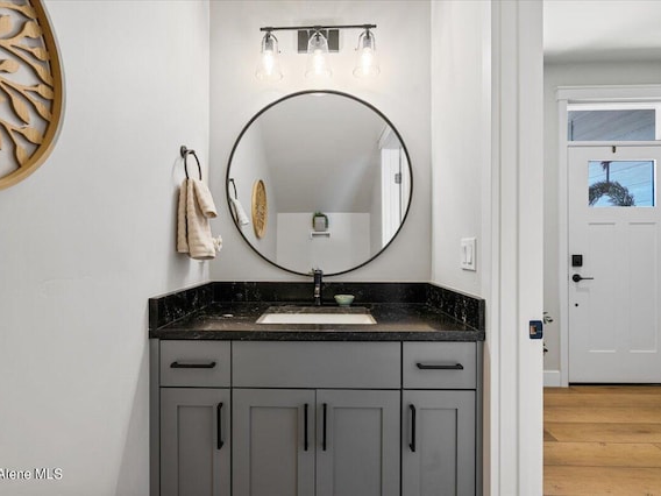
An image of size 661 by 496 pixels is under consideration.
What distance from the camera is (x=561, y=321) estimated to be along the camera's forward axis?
3.54 m

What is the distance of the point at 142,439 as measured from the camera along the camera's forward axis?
140 centimetres

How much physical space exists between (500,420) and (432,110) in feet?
4.87

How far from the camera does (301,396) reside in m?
1.46

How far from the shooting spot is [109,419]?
118 centimetres

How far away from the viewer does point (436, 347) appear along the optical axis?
4.82 feet

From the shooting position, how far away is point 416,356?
1.47 metres

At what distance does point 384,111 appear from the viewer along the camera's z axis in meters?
2.20

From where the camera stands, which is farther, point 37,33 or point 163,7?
point 163,7

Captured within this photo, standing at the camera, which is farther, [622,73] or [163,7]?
[622,73]

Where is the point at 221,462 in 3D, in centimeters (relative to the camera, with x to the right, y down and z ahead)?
(-38, 74, 145)

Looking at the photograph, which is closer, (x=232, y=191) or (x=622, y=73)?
(x=232, y=191)

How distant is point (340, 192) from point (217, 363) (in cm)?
111

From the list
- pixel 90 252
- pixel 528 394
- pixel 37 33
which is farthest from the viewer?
pixel 528 394

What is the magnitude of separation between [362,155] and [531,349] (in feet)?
4.12

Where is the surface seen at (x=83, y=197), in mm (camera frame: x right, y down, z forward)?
(-630, -129, 1053)

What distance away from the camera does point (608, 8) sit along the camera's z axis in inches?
110

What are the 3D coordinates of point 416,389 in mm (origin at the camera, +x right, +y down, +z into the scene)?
(293, 486, 1462)

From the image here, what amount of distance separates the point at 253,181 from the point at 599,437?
252cm

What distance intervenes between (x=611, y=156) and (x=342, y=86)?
264 centimetres

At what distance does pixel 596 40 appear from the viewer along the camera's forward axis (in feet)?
10.4

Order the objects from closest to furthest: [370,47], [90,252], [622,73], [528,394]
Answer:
1. [90,252]
2. [528,394]
3. [370,47]
4. [622,73]

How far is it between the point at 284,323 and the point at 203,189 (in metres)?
0.65
